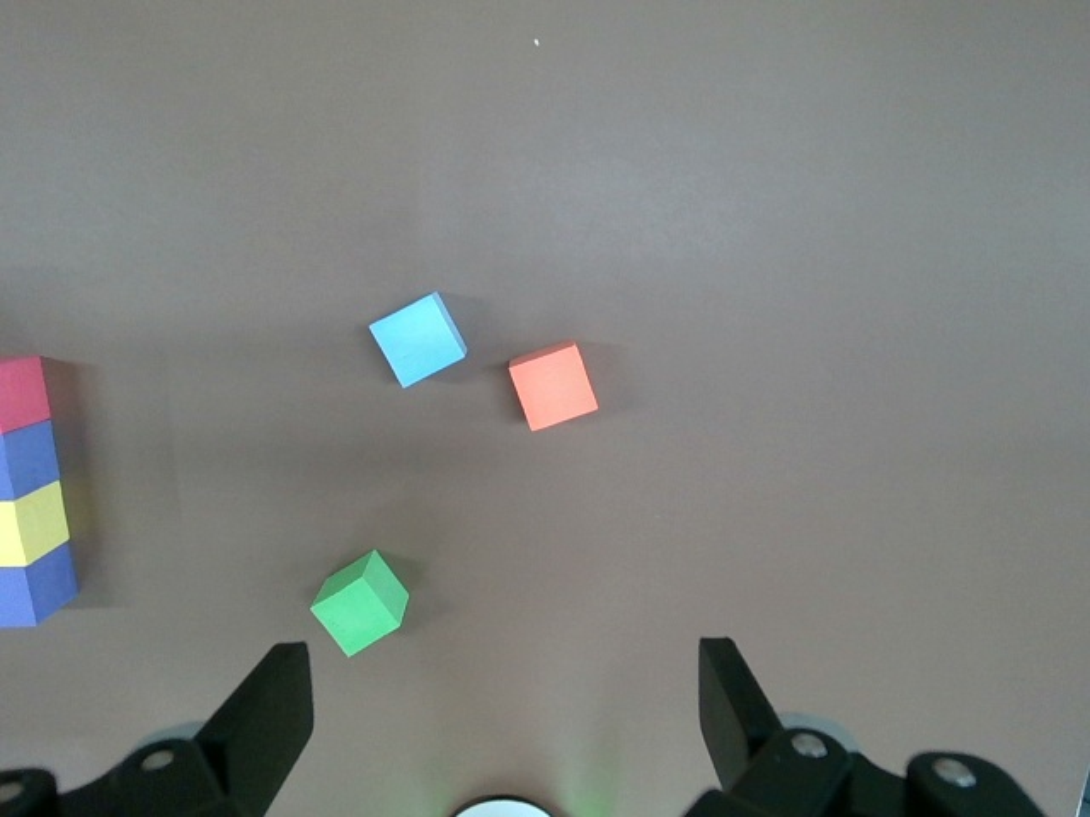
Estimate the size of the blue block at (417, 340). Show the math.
True span ≈ 6.4 cm
Edges: (386, 357), (453, 322)
Apparent span = √((453 - 386)² + (357 - 322)²) = 76 px
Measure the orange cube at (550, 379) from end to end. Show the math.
True span ≈ 6.4 cm
Edges: (541, 351), (564, 421)
Apparent span = √((564 - 541)² + (421 - 351)²) = 74 px
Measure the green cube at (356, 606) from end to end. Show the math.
True span ≈ 7.7 cm
Edges: (327, 629), (396, 578)
Apparent span = √((396 - 327)² + (629 - 578)²) = 86 px
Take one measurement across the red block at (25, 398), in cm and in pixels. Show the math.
True span ≈ 6.1 cm
Edges: (25, 358), (25, 426)
Apparent span = 426 - 358 = 68 px
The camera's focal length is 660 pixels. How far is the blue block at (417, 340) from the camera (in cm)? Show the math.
Distance = focal length · true span / apparent span = 660 · 6.4 / 76 = 55.6 cm
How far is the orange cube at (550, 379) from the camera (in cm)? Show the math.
Distance = focal length · true span / apparent span = 660 · 6.4 / 74 = 57.1 cm
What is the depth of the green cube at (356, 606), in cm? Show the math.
Distance = focal length · true span / apparent span = 660 · 7.7 / 86 = 59.1 cm
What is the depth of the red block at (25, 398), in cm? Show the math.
Distance = focal length · true span / apparent span = 660 · 6.1 / 68 = 59.2 cm
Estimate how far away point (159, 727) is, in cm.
69.3
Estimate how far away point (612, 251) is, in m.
0.605
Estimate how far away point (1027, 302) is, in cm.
63.3
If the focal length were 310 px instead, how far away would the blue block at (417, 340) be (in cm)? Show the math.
Distance = focal length · true span / apparent span = 310 · 6.4 / 76 = 26.1 cm
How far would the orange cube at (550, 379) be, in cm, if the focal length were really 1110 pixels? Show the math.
Distance = focal length · true span / apparent span = 1110 · 6.4 / 74 = 96.0 cm
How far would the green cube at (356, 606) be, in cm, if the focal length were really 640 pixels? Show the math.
Distance = focal length · true span / apparent span = 640 · 7.7 / 86 = 57.3 cm
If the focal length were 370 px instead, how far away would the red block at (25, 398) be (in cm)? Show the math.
Distance = focal length · true span / apparent span = 370 · 6.1 / 68 = 33.2 cm
